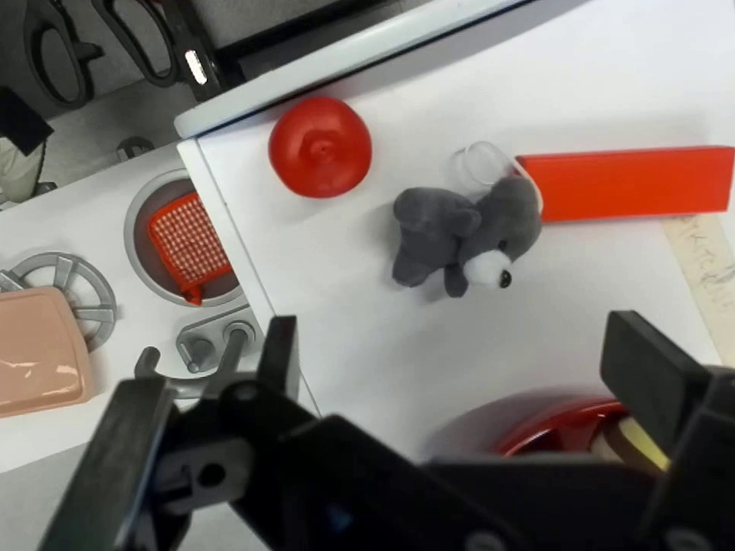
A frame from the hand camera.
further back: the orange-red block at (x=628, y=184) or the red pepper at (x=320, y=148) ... The orange-red block.
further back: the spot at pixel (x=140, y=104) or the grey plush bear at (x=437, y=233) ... The spot at pixel (x=140, y=104).
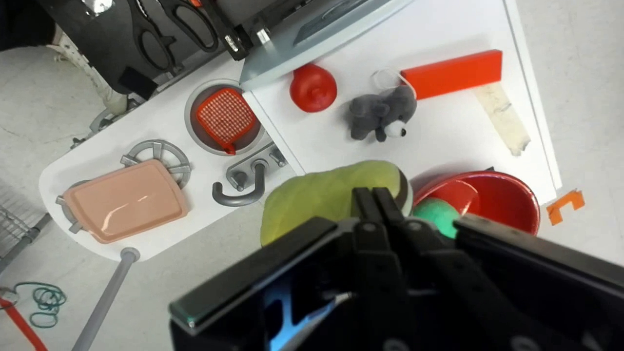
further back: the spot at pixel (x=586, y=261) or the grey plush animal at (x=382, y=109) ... The grey plush animal at (x=382, y=109).
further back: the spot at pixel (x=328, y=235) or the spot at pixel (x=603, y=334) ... The spot at pixel (x=328, y=235).
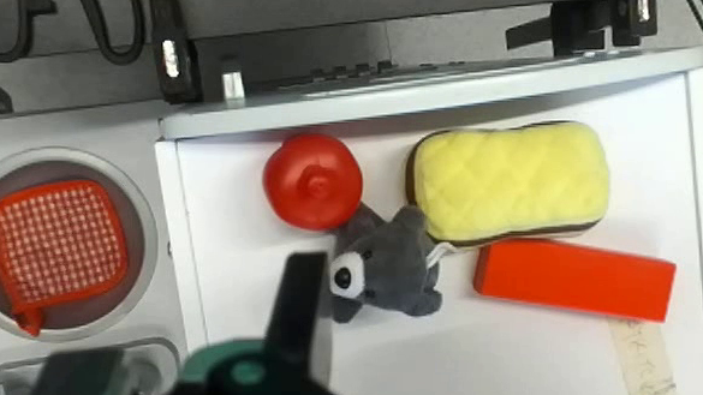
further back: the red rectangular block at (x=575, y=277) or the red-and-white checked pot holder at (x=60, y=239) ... The red-and-white checked pot holder.
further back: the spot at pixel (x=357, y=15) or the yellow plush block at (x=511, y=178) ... The spot at pixel (x=357, y=15).
